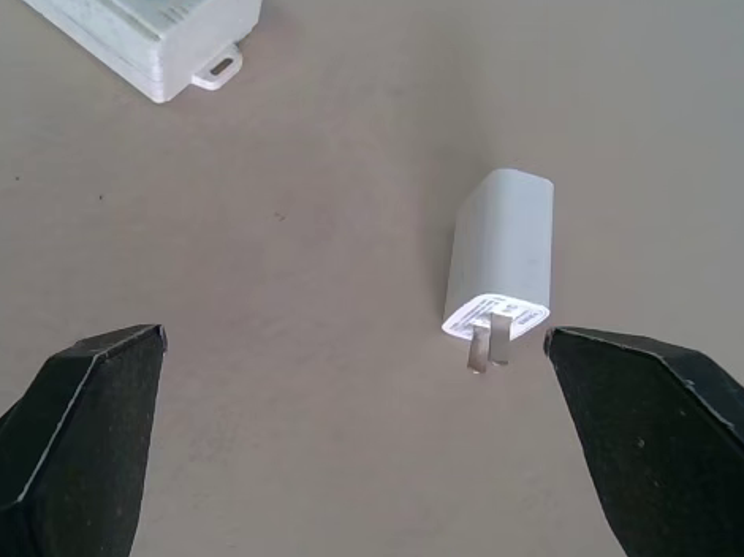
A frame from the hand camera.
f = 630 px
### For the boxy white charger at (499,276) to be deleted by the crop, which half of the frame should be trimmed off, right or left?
right

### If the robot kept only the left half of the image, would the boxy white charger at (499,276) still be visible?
no

